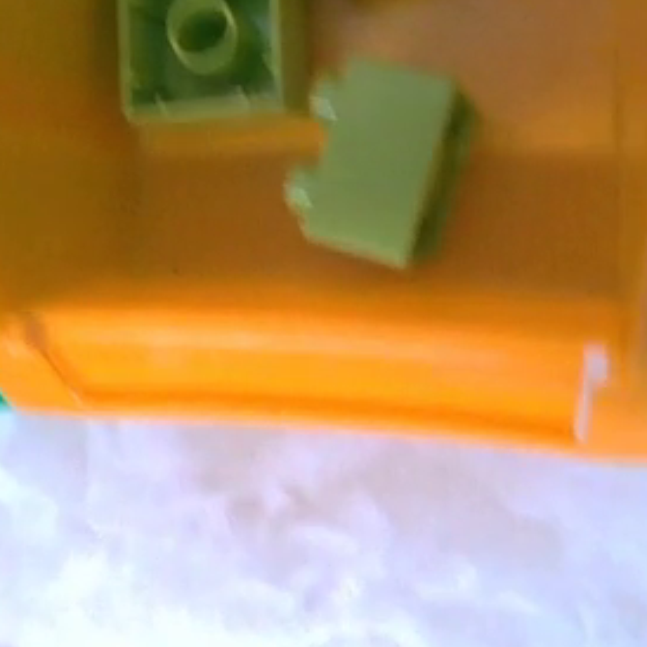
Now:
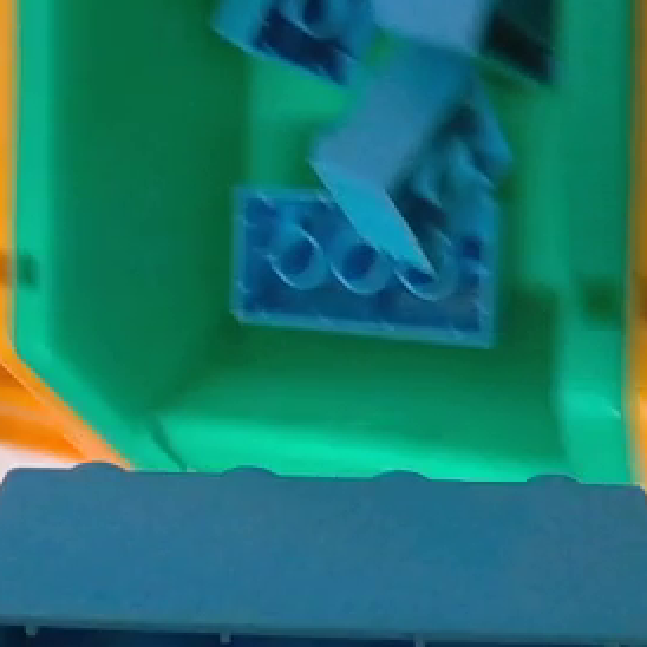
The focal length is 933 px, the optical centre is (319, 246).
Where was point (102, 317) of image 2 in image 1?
out of view
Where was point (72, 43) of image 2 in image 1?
out of view
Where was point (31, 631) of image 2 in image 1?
on the gripper
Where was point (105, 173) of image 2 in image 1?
out of view
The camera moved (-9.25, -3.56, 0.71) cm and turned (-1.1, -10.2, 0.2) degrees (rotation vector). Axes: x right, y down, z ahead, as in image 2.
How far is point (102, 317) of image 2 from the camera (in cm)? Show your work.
In image 1: out of view, so can't triangulate
Depth by eye ~ 20.0 cm
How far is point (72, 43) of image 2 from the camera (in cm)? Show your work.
In image 1: out of view, so can't triangulate
Depth by eye ~ 18.9 cm
